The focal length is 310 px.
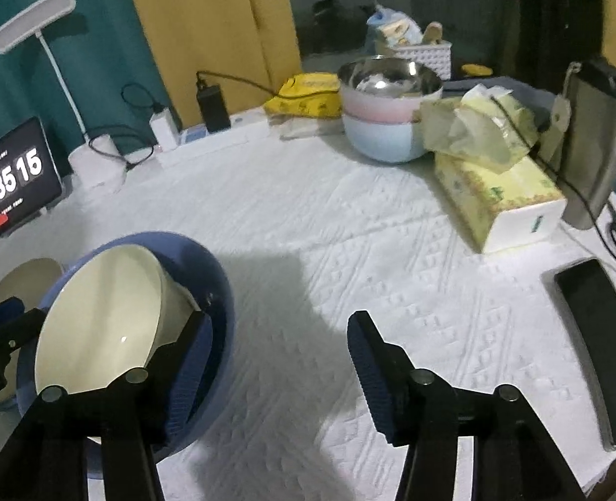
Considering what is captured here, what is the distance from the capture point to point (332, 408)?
17.7 cm

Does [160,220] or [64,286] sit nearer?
[64,286]

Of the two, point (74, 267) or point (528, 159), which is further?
point (528, 159)

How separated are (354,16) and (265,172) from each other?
1.667 feet

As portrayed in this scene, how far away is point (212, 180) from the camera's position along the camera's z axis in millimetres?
380

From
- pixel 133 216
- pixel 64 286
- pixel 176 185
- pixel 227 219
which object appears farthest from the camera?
pixel 176 185

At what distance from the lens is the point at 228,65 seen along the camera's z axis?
0.397 metres

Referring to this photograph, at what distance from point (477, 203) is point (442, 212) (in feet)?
0.176

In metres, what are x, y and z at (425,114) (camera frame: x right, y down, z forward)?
(0.111, -0.123, 0.248)

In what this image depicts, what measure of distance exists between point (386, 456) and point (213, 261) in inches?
6.18

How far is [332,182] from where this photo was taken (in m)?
0.336

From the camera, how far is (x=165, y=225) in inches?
13.01

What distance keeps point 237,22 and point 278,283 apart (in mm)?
374

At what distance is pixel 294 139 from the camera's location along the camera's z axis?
42.0 centimetres

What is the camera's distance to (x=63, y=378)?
13.4 cm

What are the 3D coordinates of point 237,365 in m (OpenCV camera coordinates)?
(-0.049, 0.083, 0.206)

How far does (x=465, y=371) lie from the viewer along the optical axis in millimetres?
176

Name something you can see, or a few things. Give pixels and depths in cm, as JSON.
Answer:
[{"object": "white-clothed tabletop", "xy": [333, 235], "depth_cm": 28.1}]
